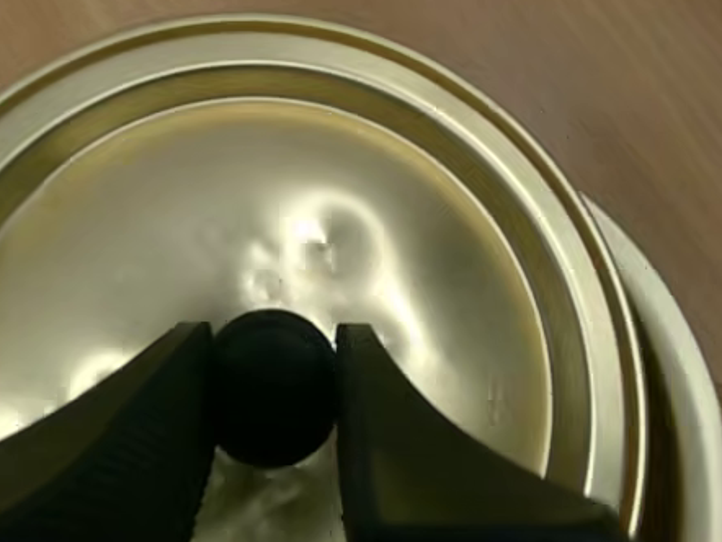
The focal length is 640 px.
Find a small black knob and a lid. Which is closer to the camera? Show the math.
Small black knob: at (275, 361), depth ≈ 11.6 cm
Lid: at (221, 167), depth ≈ 14.2 cm
Comparison: 11.6 < 14.2
Closer to the camera: small black knob
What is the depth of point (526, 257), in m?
0.148
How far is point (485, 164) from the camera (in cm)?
14.6
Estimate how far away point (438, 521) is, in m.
0.052
